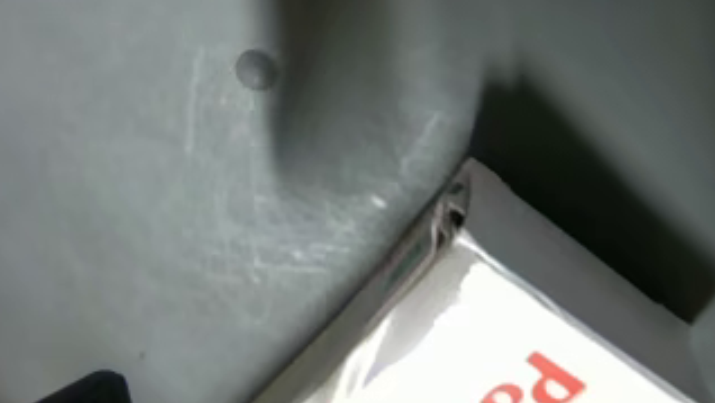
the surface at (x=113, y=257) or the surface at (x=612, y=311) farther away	surface at (x=113, y=257)
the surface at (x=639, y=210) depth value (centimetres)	11.5
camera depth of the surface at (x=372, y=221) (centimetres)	12.8
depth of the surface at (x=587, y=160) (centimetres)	11.4
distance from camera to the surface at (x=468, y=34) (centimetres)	10.9
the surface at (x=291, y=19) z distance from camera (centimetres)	11.5
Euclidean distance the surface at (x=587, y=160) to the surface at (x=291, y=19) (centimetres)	5.2
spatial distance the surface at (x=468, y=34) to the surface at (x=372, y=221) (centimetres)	3.7
